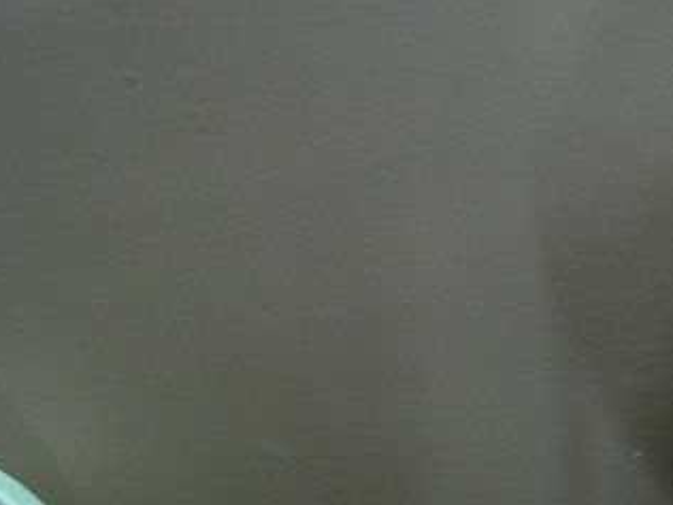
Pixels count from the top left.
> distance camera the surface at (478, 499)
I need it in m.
Roughly 0.299 m.
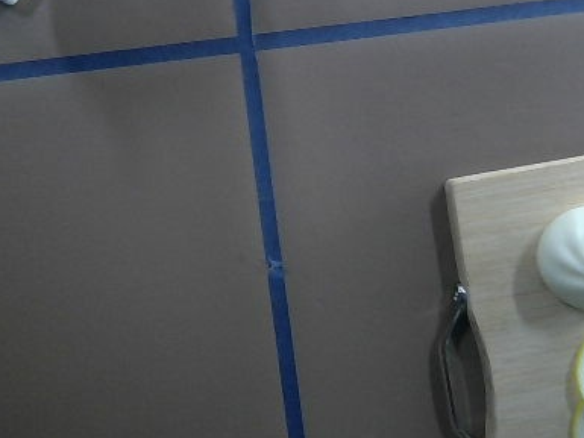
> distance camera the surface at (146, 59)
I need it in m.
Roughly 0.425 m.
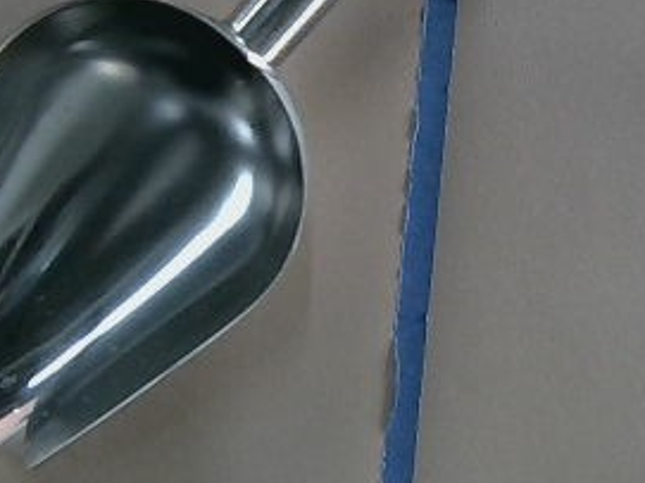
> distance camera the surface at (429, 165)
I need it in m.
Roughly 0.337 m.
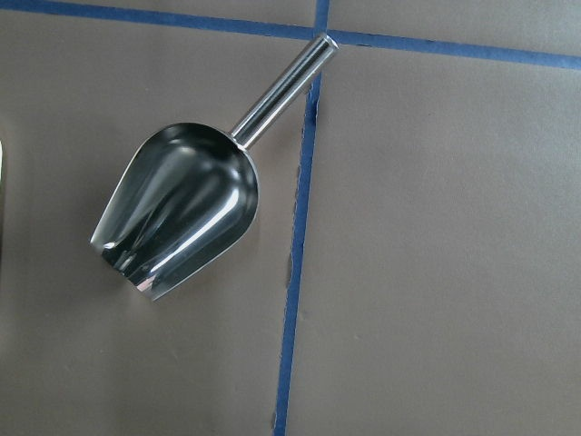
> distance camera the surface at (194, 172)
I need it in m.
Roughly 0.309 m.
